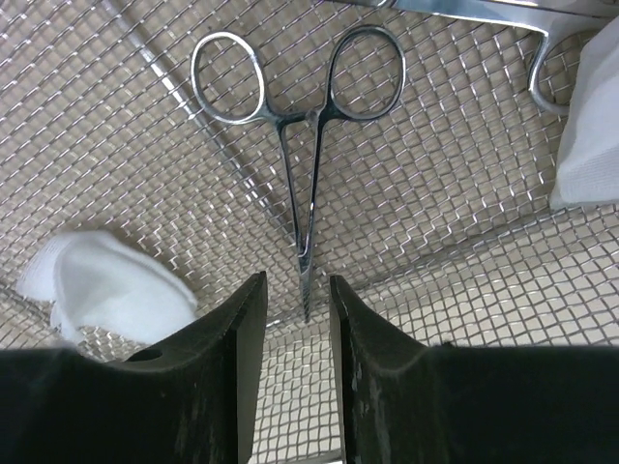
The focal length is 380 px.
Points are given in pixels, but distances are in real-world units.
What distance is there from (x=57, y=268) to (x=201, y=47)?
0.364 feet

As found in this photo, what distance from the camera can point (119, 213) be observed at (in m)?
0.16

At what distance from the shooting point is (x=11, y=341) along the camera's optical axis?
21.7cm

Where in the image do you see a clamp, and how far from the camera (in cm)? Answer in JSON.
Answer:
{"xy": [306, 259], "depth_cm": 16.5}

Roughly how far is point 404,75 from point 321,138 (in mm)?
33

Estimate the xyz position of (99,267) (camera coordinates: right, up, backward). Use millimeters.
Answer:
(-91, -14, -160)

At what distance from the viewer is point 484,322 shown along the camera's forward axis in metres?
0.18

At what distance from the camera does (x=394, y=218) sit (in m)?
0.15

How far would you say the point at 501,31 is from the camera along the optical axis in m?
0.11

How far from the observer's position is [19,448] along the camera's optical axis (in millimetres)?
30

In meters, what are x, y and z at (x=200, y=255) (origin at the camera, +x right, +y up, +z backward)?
(-0.050, -0.009, -0.169)

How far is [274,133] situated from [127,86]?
0.05m

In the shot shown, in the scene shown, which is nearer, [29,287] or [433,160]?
[433,160]

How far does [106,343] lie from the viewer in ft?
0.70

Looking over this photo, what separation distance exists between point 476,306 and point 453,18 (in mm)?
123

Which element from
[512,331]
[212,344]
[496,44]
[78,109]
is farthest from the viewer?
[512,331]

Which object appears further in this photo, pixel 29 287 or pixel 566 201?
pixel 29 287

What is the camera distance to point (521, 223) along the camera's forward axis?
0.15 meters
